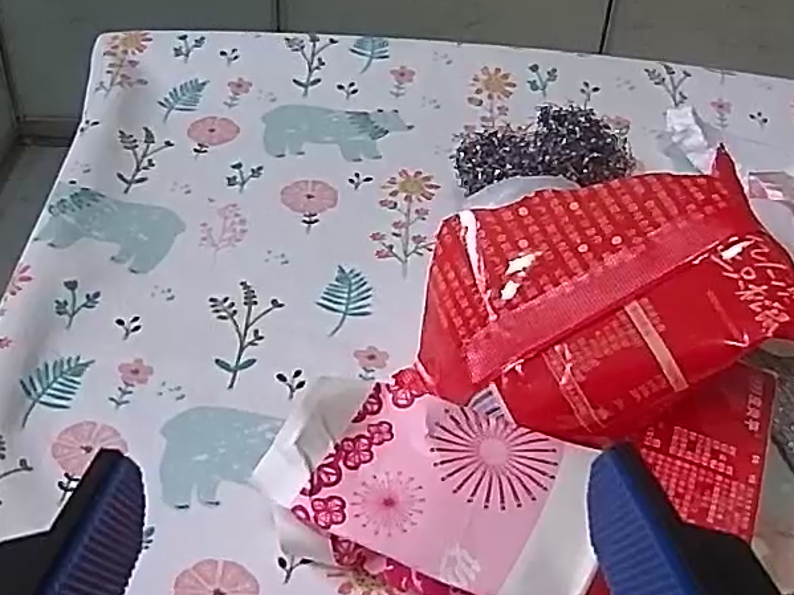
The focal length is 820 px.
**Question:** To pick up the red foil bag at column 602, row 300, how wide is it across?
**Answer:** Something like 0.069 metres.

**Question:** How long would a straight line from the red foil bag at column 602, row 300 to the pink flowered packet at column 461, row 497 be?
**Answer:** roughly 0.066 metres

